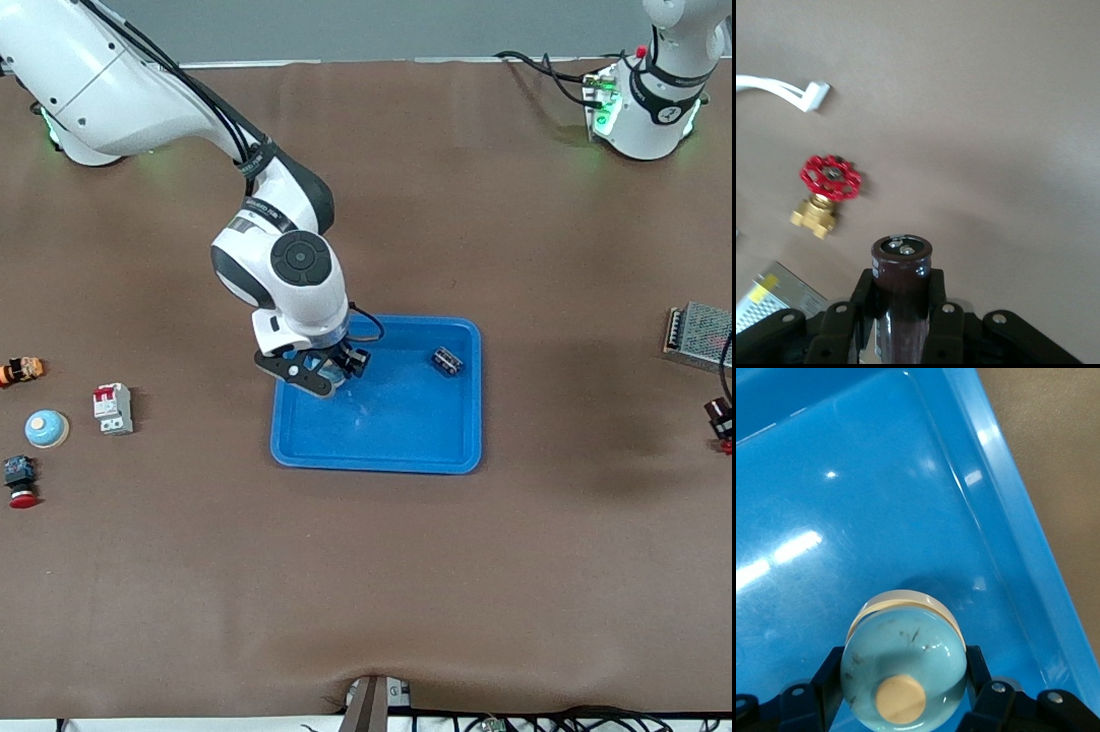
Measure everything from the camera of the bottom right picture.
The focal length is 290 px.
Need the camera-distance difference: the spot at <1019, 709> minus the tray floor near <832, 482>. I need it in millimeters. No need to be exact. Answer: -64 mm
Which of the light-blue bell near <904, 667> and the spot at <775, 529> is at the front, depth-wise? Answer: The light-blue bell near <904, 667>
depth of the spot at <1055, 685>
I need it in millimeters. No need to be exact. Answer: 166 mm
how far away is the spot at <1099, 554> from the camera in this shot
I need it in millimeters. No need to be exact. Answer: 169 mm
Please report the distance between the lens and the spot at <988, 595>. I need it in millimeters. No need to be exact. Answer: 171 mm
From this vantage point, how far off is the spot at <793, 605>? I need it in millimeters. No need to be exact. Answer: 178 mm
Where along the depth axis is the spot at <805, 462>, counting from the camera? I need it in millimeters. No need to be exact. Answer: 168 mm
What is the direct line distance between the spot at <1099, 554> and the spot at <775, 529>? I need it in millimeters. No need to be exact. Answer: 191 mm
